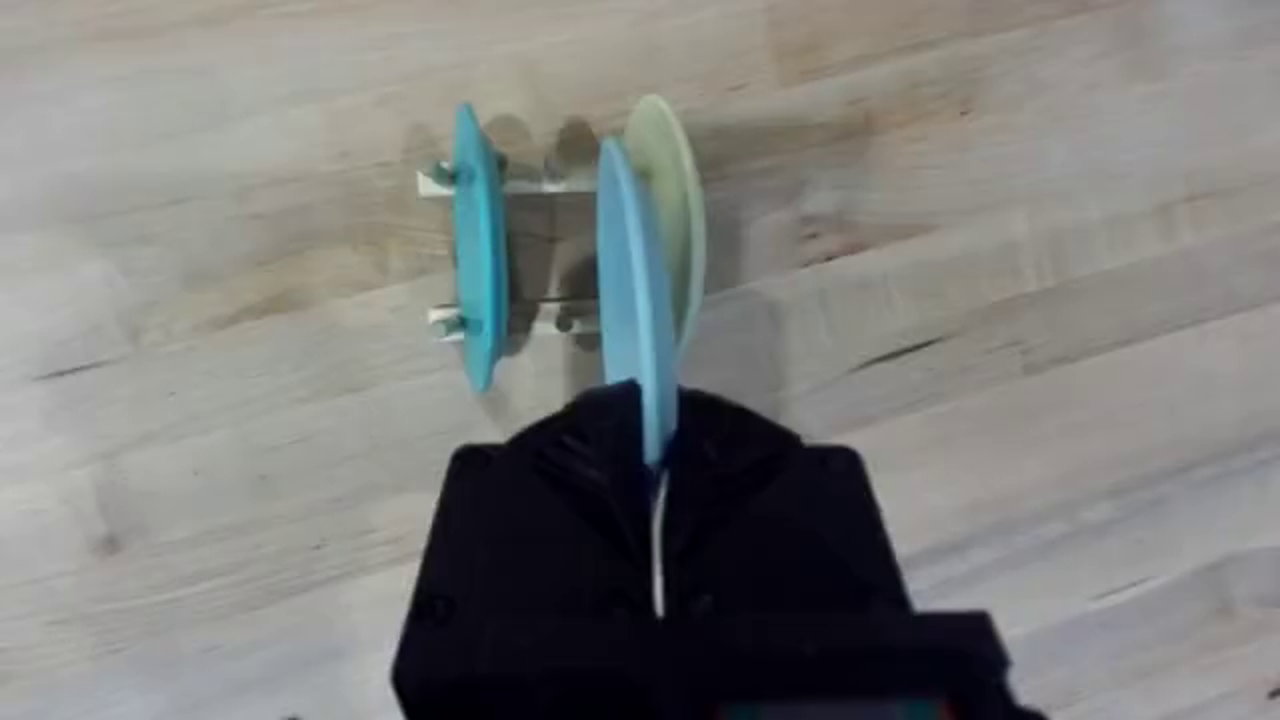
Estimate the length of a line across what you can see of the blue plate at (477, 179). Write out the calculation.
Actual span ≈ 10.0 cm
Opposite edges: (474, 114), (488, 386)
Span in pixels = sqrt((488 - 474)^2 + (386 - 114)^2) = 272 px
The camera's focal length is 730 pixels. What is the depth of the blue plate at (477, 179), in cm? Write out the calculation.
Distance = focal length * actual span / span in pixels = 730 * 10.0 / 272 = 26.8 cm
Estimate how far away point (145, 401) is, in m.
0.346
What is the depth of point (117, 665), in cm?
35.6
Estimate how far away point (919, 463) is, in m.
0.401
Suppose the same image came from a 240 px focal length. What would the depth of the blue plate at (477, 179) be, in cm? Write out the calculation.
Distance = focal length * actual span / span in pixels = 240 * 10.0 / 272 = 8.8 cm
